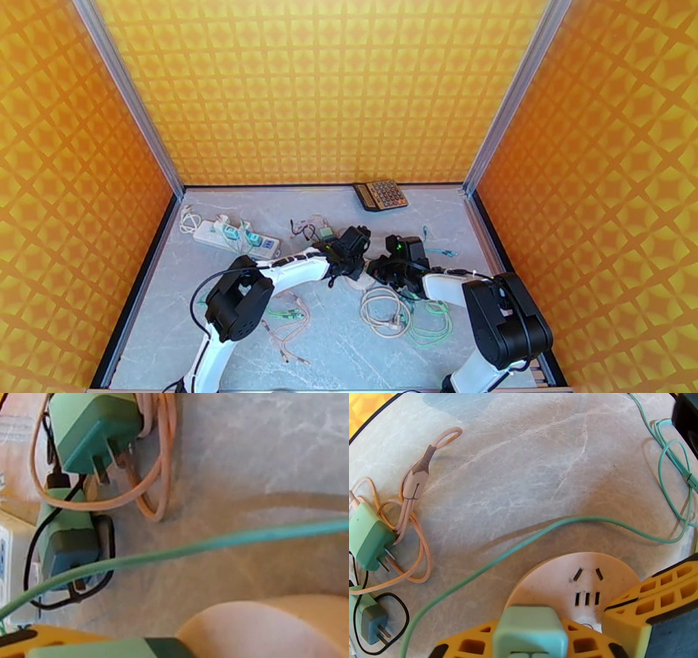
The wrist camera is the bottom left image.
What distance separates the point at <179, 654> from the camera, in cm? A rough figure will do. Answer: Roughly 11 cm.
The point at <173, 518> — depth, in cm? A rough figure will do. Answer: Roughly 18 cm.
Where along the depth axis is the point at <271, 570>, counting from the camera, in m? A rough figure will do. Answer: Roughly 0.13 m.
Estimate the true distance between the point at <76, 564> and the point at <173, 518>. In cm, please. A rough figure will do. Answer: Roughly 8 cm.
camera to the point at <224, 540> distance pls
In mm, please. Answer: Roughly 155 mm.
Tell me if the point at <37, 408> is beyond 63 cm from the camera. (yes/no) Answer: No.
